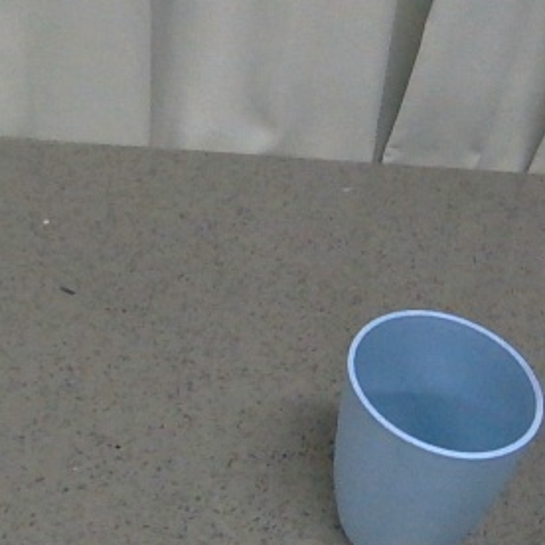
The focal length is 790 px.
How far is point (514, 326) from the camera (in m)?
0.506
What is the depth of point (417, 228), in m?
0.588
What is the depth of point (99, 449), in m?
0.406
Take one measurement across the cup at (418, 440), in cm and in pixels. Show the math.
Actual size ~ 7.2 cm
Endpoints: (338, 428), (518, 456)
Size in the image = sqrt((518 - 338)**2 + (456 - 428)**2) = 182 px
